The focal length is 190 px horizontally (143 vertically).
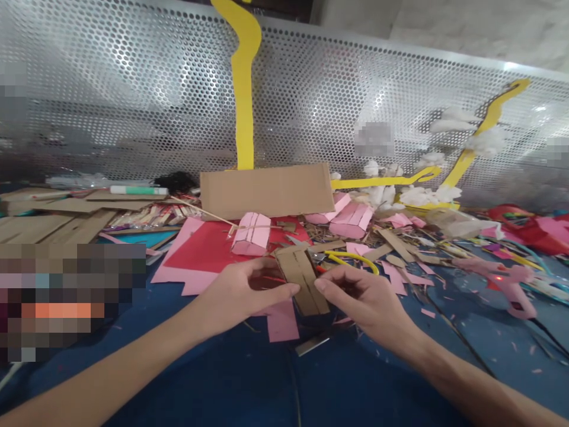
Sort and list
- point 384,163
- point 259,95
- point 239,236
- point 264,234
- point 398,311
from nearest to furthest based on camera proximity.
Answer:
point 398,311
point 239,236
point 264,234
point 259,95
point 384,163

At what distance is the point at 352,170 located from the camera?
556 mm

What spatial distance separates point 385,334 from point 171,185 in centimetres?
62.2

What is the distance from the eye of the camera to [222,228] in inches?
16.88

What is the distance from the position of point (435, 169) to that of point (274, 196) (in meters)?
0.49

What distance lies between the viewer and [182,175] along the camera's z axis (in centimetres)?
54.9

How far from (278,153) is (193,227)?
331 mm

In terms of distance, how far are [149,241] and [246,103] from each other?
414 mm

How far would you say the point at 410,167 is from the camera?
1.788ft

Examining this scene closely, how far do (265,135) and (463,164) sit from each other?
1.859 ft

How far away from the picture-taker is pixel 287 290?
22.4 cm

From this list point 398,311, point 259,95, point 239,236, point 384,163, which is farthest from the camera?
point 384,163

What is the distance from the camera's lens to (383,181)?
1.778 feet

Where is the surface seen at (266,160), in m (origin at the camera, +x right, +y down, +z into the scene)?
(-0.050, -0.198, 0.524)

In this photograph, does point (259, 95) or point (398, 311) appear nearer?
point (398, 311)

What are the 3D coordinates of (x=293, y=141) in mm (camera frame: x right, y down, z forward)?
(25, -254, 494)

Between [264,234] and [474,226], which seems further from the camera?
[474,226]

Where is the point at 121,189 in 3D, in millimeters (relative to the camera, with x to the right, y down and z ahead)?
(-399, -79, 469)

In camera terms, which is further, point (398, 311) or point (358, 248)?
point (358, 248)

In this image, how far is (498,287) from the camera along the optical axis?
32.0 centimetres

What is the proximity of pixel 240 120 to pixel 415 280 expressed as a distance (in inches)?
21.87

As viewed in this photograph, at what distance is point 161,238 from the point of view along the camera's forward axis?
0.38 metres

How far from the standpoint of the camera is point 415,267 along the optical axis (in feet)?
1.25
